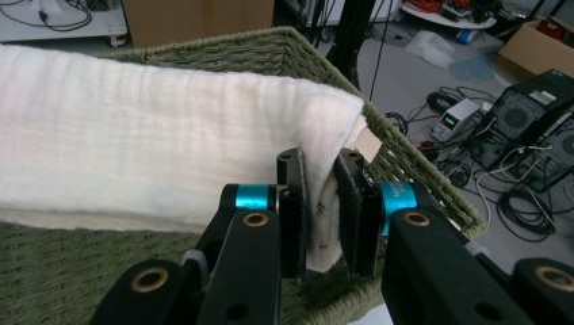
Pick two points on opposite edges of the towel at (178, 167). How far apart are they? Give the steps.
Actual size ≈ 8.1 cm
Edge pixels: (168, 231), (194, 70)
Size in pixels = √((194 - 168)² + (231 - 70)²) = 163 px
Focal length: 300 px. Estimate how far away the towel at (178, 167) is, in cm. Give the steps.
Distance from the camera = focal length × actual size / size in pixels = 300 × 8.1 / 163 = 14.9 cm
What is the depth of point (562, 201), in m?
1.295
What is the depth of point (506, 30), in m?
2.259
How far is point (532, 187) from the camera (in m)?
1.286
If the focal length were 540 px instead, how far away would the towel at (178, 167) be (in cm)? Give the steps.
Distance from the camera = focal length × actual size / size in pixels = 540 × 8.1 / 163 = 26.8 cm
